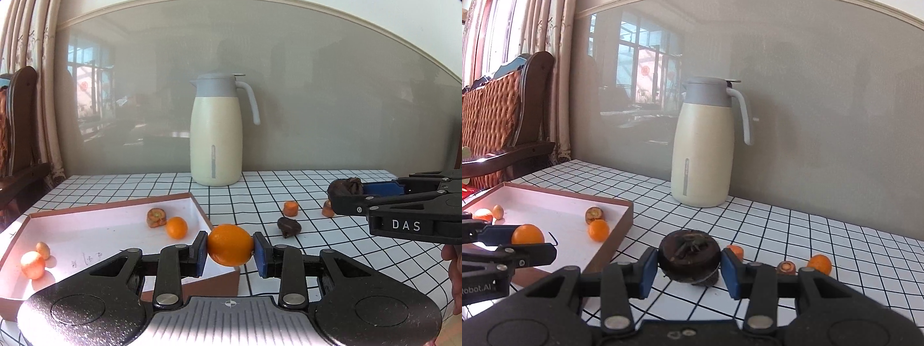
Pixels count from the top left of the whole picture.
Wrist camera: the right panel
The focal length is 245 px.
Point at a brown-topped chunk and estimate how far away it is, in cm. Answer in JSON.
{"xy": [786, 267], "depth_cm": 30.6}
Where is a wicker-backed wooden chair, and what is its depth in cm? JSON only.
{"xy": [497, 118], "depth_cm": 67.5}
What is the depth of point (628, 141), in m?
0.712
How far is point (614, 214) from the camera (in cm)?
41.9
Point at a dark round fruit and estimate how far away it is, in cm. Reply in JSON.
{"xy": [689, 257], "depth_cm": 13.6}
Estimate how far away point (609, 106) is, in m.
0.704
